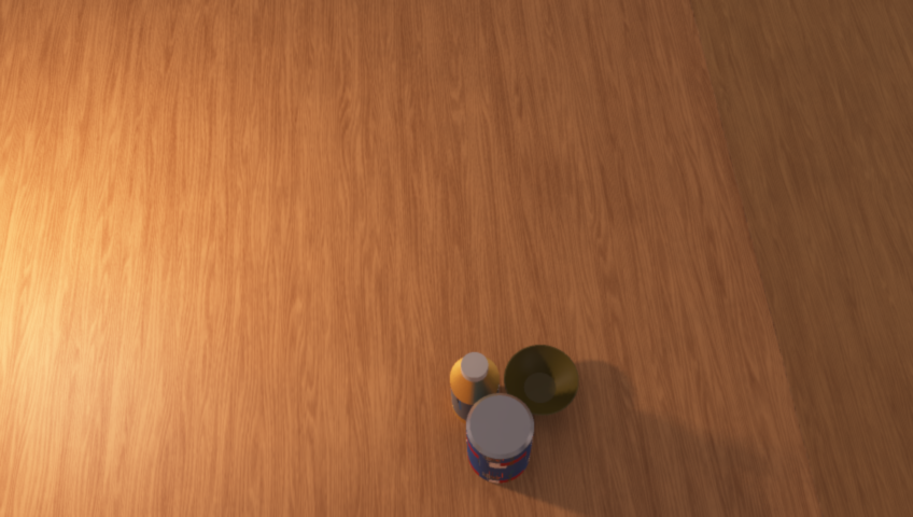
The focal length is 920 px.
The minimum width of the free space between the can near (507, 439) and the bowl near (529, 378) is 14 mm.
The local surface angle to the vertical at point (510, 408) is 90 deg.
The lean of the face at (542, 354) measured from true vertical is 39 deg.
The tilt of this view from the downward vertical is 28 deg.
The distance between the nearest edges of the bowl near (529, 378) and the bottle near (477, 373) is 9 mm.
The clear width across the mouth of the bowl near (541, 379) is 87 mm.
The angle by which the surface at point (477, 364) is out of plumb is 90 deg.
